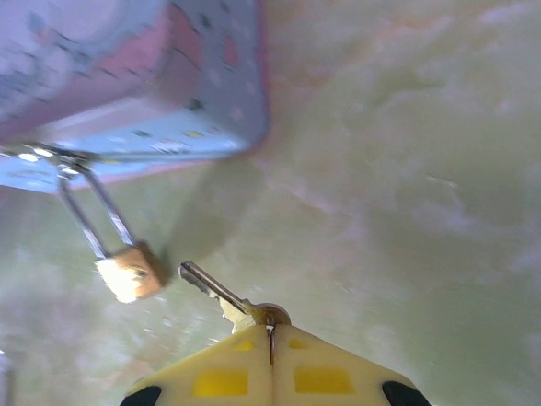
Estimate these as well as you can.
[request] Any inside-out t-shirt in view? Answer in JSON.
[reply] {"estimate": false}
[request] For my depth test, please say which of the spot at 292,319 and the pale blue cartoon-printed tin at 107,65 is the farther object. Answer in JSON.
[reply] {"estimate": "spot at 292,319"}
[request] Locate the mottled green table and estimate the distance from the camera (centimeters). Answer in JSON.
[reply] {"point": [409, 167], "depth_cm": 14}
